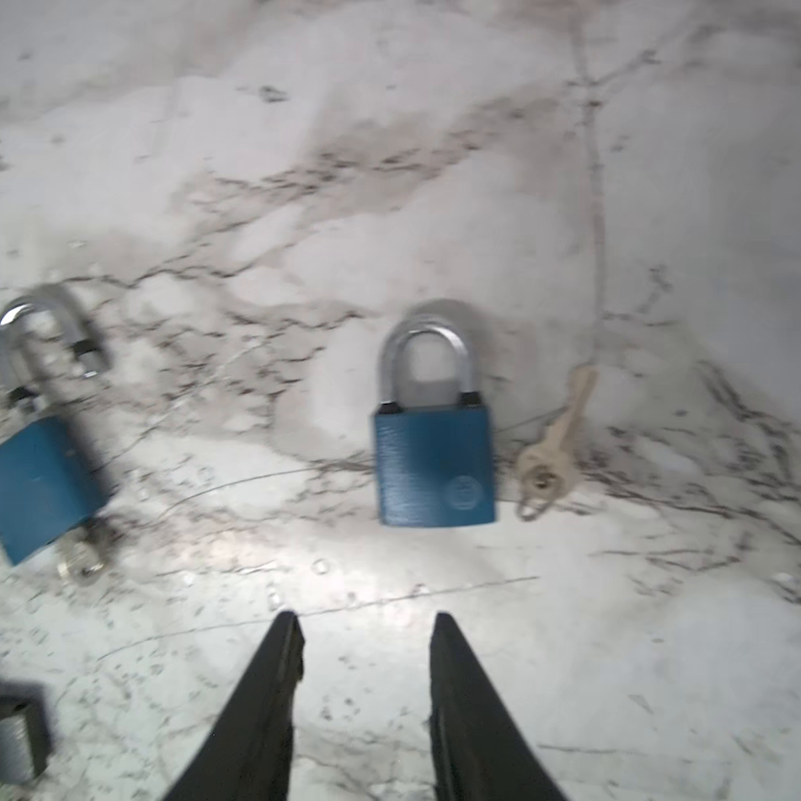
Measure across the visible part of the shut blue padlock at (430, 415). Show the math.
Real size ~ 3.6 cm
Edge pixels: (373, 420), (489, 411)
Size in the image = sqrt((489 - 373)**2 + (420 - 411)**2) = 116 px
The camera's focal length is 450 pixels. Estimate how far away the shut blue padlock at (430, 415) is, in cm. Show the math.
Depth = focal length * real size / size in the image = 450 * 3.6 / 116 = 14.0 cm
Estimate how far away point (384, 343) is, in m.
0.15
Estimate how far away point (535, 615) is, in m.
0.15
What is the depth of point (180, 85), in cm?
15.6
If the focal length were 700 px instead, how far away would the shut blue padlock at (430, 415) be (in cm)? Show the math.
Depth = focal length * real size / size in the image = 700 * 3.6 / 116 = 21.7 cm
